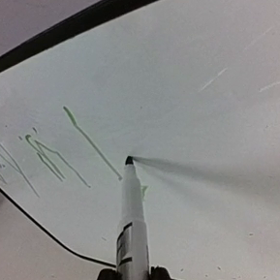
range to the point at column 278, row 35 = 7.4 cm
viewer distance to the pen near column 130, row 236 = 10.5 cm
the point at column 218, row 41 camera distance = 8.3 cm
